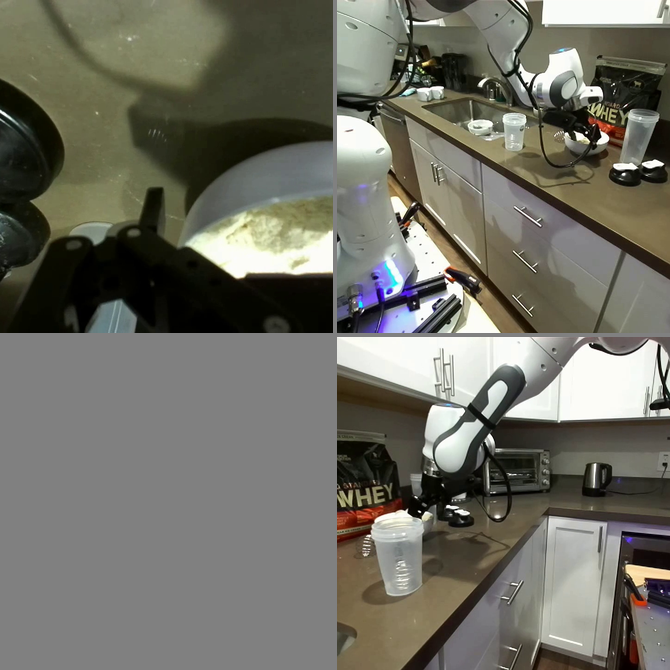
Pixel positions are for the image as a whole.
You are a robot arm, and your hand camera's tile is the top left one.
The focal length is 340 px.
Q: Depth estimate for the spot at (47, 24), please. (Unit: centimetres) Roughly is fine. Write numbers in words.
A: eighteen centimetres
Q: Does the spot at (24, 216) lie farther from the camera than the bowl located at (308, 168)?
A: yes
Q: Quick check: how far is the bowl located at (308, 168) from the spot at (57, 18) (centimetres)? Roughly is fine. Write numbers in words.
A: fourteen centimetres
